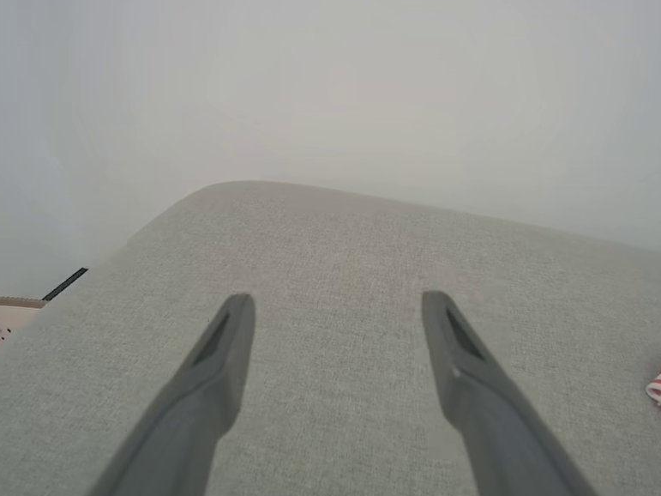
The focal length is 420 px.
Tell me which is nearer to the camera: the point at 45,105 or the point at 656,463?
the point at 656,463

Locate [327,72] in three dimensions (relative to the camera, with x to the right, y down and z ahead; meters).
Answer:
(-0.003, -0.239, 0.567)

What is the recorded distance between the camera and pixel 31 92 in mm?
688

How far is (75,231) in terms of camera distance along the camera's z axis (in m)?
0.86

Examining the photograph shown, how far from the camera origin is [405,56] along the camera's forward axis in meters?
0.54

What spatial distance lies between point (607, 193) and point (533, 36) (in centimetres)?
24.7

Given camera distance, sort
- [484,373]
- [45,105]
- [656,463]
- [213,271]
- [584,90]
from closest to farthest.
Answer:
[484,373], [656,463], [213,271], [584,90], [45,105]

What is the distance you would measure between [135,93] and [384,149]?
390mm

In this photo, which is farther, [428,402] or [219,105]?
[219,105]

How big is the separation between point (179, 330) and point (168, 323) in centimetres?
1.2

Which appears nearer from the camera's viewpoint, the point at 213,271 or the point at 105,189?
the point at 213,271

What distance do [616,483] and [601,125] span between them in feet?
1.56

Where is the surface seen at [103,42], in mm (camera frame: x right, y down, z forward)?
(-331, -300, 608)

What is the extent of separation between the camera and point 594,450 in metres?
0.23

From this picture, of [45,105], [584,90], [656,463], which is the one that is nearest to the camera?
[656,463]

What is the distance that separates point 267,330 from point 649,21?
549 mm

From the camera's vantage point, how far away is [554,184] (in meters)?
0.59

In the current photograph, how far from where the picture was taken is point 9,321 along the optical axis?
0.65 metres

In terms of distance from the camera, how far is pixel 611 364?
0.28 m

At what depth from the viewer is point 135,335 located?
0.962 ft

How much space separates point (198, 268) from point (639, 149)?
22.52 inches

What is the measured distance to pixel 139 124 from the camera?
0.68 meters

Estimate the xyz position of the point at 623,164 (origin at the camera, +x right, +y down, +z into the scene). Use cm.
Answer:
(39.9, -11.4, 55.1)
